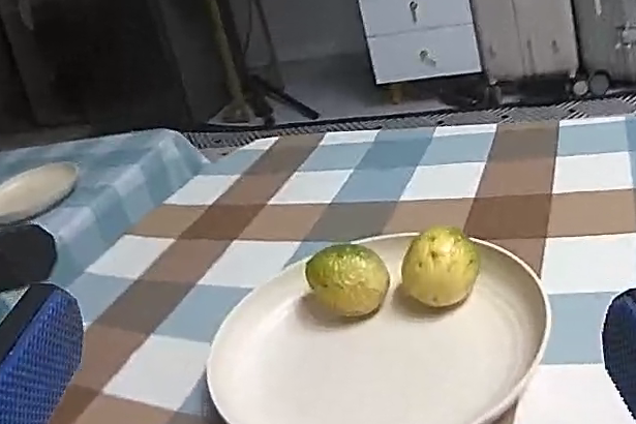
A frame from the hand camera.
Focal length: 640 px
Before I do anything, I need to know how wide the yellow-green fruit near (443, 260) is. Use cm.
4.5 cm
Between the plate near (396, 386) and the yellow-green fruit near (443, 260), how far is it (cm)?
8.0 cm
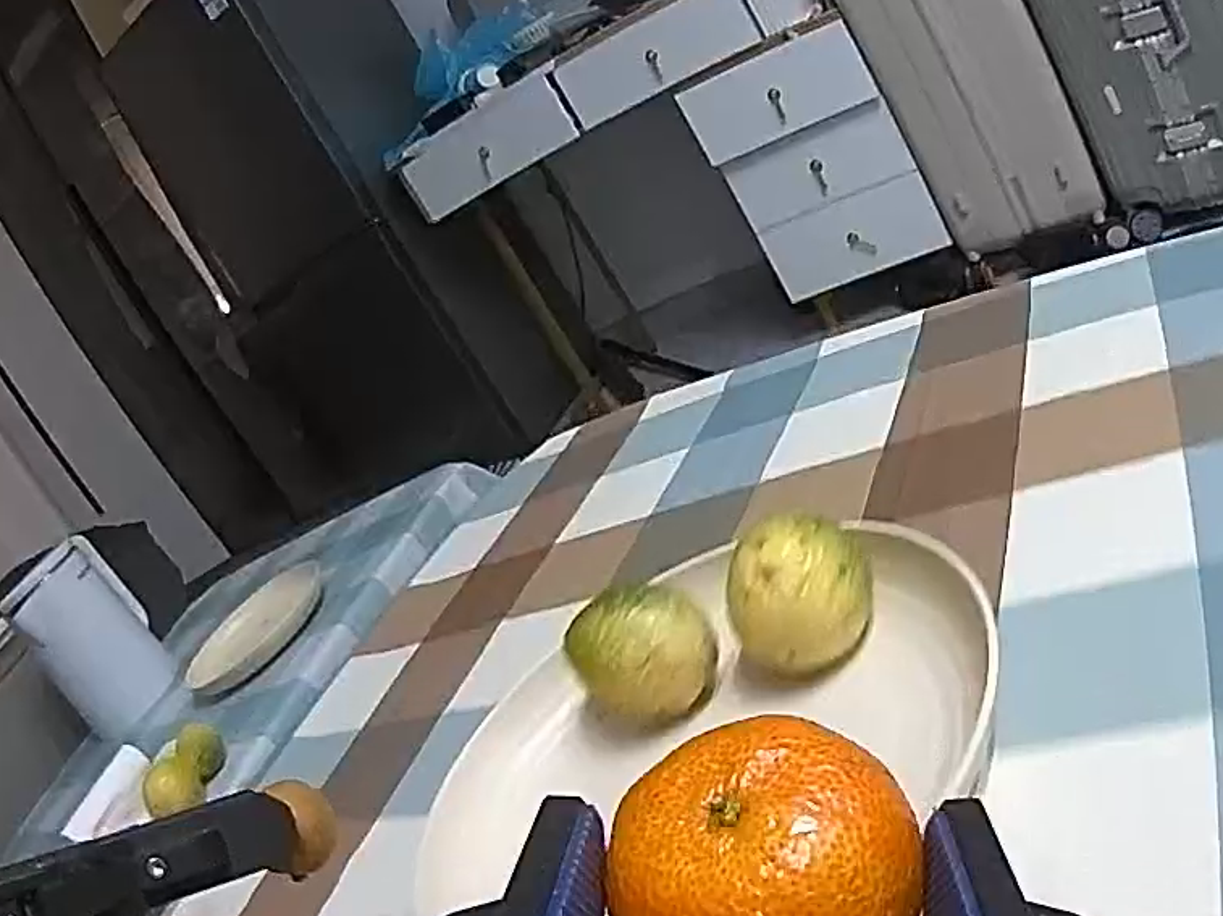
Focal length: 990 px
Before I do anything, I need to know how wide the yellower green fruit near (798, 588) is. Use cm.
4.5 cm
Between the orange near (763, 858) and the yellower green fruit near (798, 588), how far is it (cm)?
19.1 cm
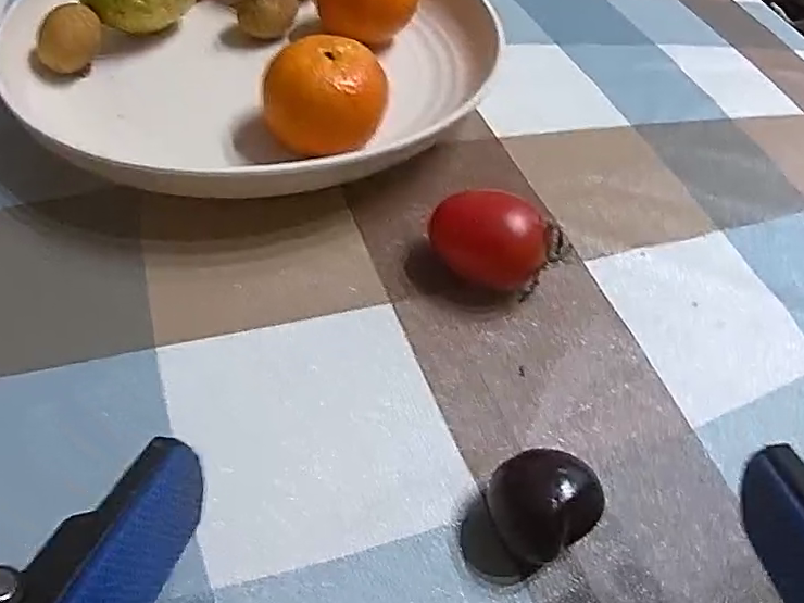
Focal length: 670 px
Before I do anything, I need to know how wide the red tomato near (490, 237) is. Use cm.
3.3 cm
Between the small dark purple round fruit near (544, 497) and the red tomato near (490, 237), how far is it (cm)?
7.4 cm
